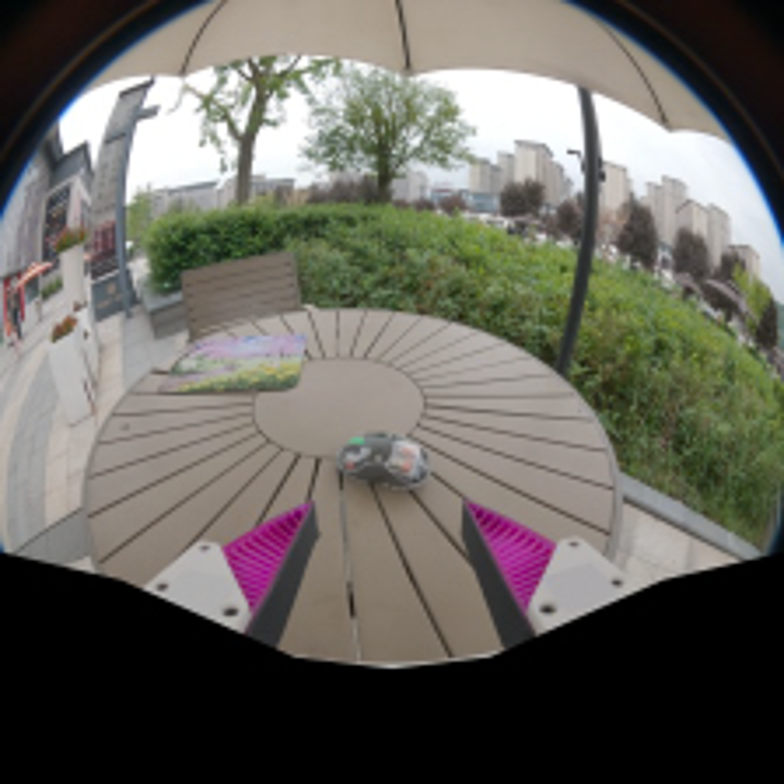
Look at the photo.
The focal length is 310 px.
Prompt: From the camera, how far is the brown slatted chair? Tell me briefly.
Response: Around 1017 millimeters.

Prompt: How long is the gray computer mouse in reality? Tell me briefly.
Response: close to 92 millimeters

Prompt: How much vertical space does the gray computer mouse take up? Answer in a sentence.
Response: It stands 33 millimeters high.

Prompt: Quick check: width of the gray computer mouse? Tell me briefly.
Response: Just about 48 millimeters.

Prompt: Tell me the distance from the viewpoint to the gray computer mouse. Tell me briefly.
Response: Somewhere near 306 millimeters.

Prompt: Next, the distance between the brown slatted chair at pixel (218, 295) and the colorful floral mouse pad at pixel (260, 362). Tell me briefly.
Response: 734 millimeters

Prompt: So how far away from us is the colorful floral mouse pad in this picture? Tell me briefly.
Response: About 522 millimeters.

